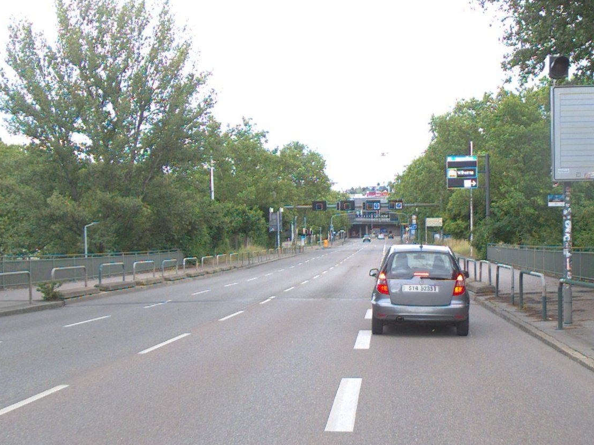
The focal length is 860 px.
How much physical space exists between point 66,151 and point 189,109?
26.1 feet

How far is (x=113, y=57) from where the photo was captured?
5735cm

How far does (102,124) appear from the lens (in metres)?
53.3

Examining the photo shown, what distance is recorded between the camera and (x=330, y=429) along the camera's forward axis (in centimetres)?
718

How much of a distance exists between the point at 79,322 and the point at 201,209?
43.4 m

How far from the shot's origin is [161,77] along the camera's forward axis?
55842 millimetres

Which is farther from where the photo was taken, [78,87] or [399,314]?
[78,87]

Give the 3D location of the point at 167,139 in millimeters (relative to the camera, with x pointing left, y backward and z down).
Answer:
(8375, -57039, -5162)

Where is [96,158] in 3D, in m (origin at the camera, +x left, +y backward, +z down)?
(12.05, -53.26, -3.66)

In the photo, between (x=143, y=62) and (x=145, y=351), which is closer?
(x=145, y=351)

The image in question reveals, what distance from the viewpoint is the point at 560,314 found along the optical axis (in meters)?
17.5

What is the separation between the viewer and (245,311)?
2107 cm

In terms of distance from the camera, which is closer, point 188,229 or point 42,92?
point 42,92

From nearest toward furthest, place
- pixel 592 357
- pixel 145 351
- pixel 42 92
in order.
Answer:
pixel 592 357, pixel 145 351, pixel 42 92

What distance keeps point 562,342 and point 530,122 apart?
4862 centimetres

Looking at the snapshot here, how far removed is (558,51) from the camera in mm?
22237

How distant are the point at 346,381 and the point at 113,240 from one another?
157 feet

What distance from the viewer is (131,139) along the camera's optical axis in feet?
174

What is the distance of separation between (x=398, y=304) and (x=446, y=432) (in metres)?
7.32

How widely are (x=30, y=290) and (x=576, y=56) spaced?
67.6ft

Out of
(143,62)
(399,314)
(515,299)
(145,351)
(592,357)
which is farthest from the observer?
(143,62)

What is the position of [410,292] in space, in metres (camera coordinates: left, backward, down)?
(-1.91, -14.35, 1.12)

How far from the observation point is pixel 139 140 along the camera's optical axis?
190 ft
